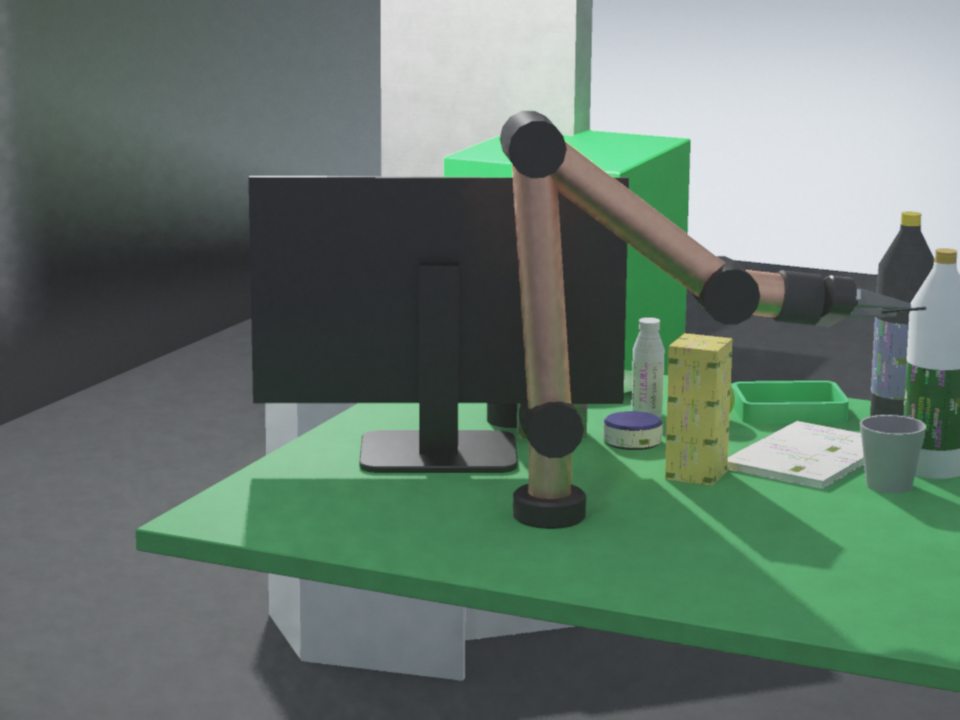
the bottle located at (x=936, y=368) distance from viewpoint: 10.3 ft
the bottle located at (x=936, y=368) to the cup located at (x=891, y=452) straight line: 0.5 ft
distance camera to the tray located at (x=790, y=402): 11.6 ft
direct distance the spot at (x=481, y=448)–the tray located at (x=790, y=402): 1.8 ft
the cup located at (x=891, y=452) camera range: 10.2 ft
